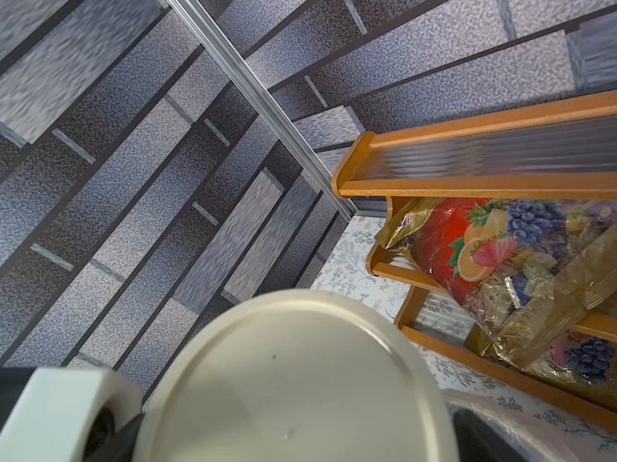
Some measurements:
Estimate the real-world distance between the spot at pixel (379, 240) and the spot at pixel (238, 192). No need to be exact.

~395 mm

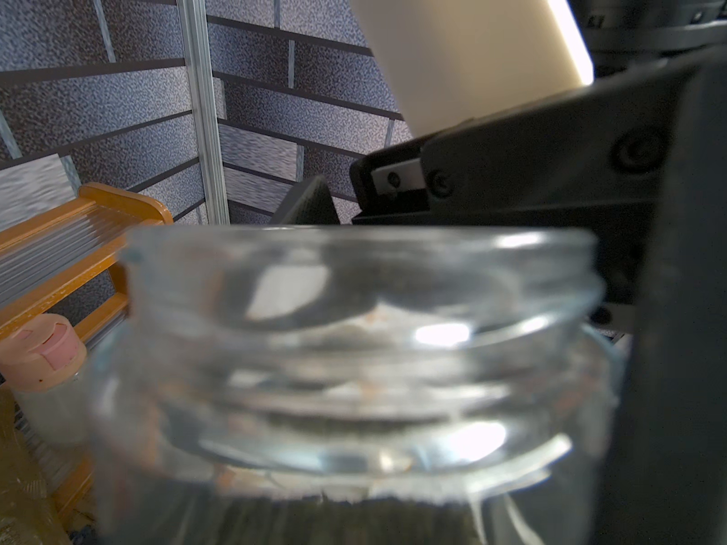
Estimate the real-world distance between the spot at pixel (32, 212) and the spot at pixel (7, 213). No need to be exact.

~28 mm

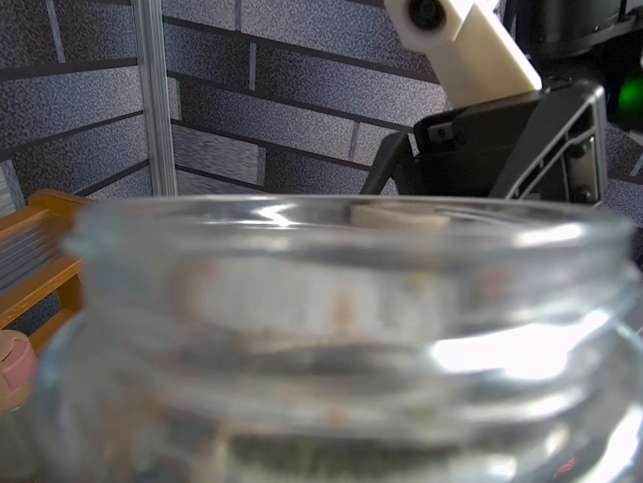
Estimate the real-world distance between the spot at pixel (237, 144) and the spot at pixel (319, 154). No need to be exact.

~171 mm

